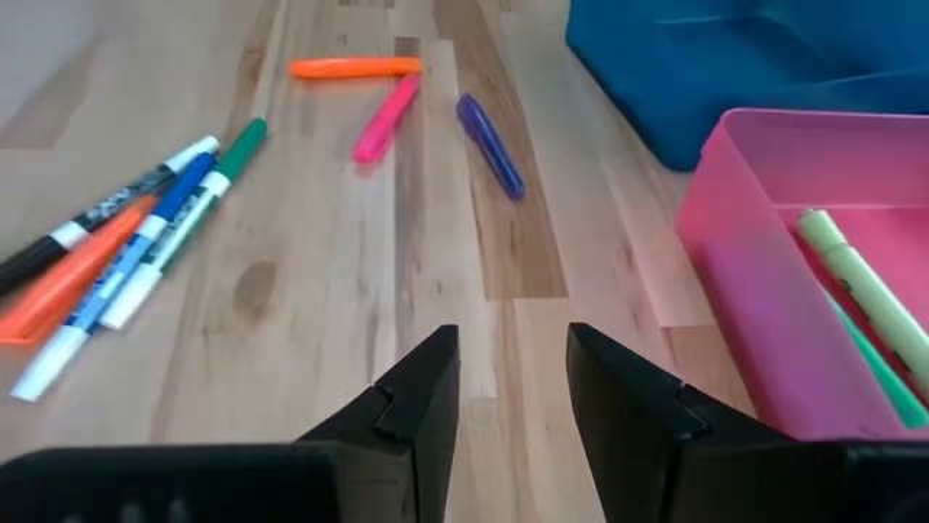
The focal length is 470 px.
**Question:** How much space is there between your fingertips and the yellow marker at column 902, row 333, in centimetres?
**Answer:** 24.1 centimetres

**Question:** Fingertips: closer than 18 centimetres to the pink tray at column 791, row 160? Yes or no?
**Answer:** no

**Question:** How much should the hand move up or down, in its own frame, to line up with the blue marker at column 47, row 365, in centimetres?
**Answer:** 4.6 centimetres down

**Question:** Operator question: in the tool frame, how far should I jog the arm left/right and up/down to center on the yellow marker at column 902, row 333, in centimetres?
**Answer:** 20.5 centimetres right, 6.1 centimetres down

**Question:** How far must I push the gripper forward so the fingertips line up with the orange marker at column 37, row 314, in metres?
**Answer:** 0.076 metres

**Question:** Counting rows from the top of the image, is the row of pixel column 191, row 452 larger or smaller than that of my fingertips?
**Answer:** larger

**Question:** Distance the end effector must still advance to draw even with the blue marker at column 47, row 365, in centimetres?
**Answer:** 6.0 centimetres

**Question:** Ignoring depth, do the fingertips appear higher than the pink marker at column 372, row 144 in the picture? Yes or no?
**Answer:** no

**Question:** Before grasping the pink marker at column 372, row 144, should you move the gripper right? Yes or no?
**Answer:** no

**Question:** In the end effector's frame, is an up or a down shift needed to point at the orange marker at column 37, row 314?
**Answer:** down

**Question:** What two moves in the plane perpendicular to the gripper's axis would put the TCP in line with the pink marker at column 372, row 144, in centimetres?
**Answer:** 7.0 centimetres left, 2.3 centimetres up

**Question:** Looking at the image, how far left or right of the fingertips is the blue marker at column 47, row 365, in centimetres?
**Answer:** 17.8 centimetres left

